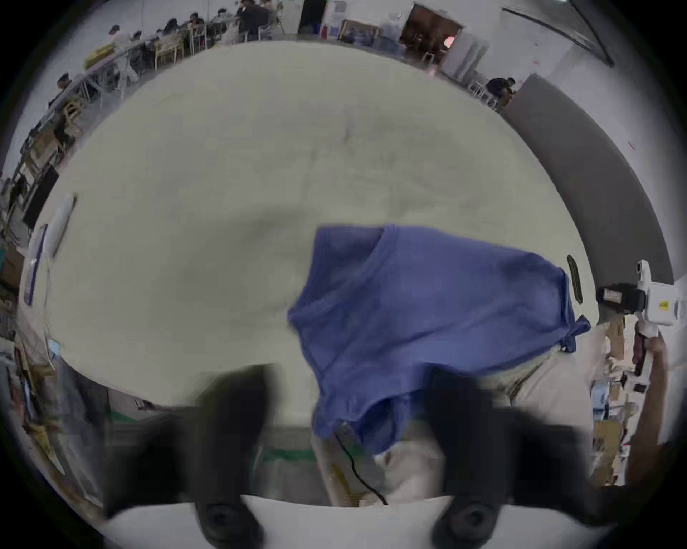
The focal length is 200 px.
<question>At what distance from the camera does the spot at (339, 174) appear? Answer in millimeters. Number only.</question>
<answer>217</answer>
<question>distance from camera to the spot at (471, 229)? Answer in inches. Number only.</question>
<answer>10</answer>
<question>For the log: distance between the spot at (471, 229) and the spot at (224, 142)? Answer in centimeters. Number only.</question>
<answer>36</answer>
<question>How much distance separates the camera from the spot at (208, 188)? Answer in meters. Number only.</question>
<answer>0.18</answer>
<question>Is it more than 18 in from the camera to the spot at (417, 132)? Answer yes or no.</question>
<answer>No.</answer>
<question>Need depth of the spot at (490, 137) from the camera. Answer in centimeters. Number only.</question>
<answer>45</answer>
